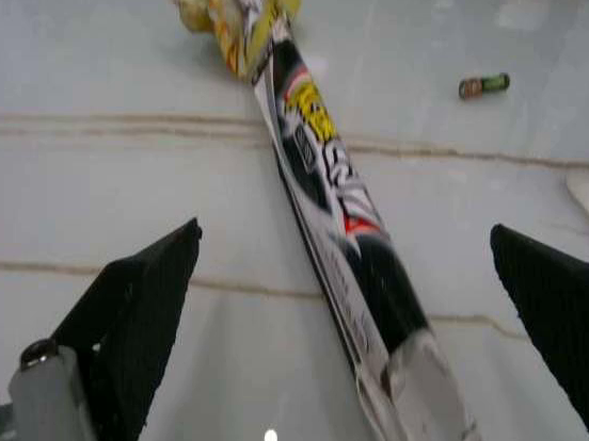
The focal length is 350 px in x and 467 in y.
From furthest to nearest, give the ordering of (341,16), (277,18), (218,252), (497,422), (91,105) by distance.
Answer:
(341,16) → (277,18) → (91,105) → (218,252) → (497,422)

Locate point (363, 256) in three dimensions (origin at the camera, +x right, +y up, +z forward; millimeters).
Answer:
(24, -9, 118)

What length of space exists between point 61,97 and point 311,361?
0.603 feet

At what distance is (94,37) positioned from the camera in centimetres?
24.6

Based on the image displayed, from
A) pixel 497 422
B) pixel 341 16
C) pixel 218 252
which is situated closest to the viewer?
pixel 497 422

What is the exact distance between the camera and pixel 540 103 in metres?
0.248

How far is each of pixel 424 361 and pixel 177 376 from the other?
8.0 centimetres

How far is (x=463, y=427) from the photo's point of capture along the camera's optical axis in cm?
9.2

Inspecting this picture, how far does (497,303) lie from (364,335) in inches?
2.87

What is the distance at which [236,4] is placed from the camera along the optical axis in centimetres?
21.4

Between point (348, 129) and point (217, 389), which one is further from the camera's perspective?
point (348, 129)

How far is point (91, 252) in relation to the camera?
0.143 metres

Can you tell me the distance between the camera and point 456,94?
24.5 centimetres

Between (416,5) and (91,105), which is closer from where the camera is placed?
(91,105)

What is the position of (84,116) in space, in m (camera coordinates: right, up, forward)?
(-0.115, 0.043, 0.193)

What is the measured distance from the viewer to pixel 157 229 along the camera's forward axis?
0.152 metres

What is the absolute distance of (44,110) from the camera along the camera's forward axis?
0.633ft

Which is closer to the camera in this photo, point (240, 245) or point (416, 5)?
point (240, 245)

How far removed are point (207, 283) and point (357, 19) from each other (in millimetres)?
247

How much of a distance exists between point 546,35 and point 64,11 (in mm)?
430

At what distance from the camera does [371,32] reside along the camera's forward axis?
0.294 meters

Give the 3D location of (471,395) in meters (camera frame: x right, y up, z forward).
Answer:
(0.064, -0.047, 0.120)

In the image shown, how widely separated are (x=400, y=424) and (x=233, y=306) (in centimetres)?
6.8
